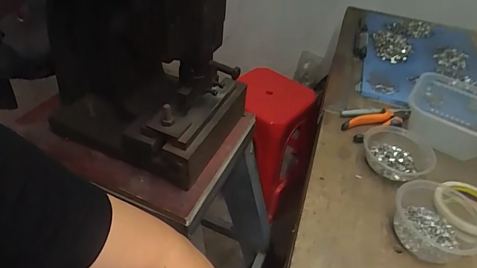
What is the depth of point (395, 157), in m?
0.565
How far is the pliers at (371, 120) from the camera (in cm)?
68.3
